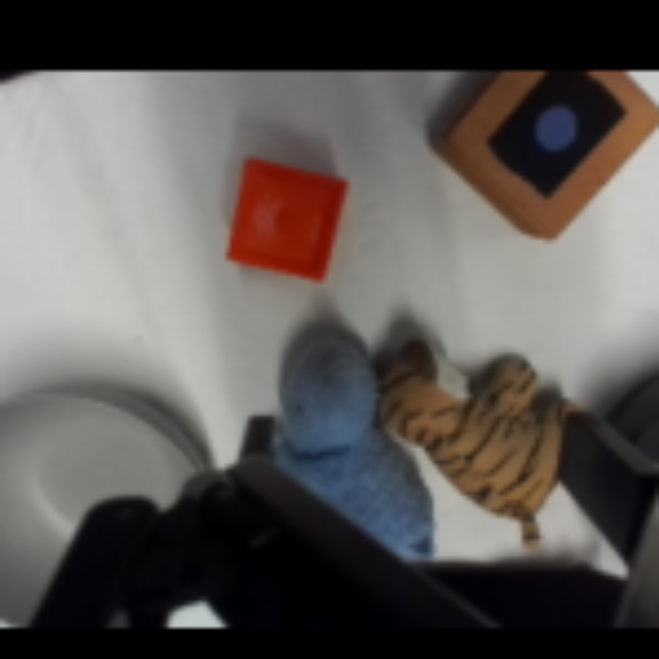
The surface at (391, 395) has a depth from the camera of thirty-two centimetres.
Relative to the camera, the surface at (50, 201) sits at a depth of thirty-three centimetres.
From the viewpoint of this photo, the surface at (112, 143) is thirty-two centimetres away.
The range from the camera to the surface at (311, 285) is thirty-five centimetres.
